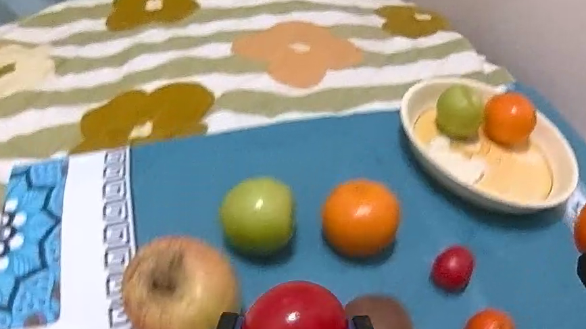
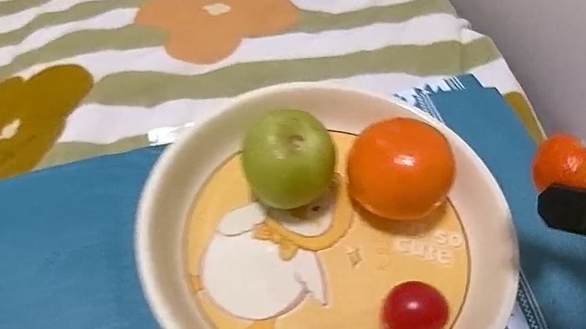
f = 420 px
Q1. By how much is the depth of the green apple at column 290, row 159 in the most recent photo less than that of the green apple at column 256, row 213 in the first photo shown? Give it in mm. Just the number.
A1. 74

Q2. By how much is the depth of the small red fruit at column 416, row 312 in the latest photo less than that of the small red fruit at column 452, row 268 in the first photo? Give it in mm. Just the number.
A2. 101

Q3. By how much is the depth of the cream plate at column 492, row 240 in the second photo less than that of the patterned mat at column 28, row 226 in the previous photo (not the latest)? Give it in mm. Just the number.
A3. 89

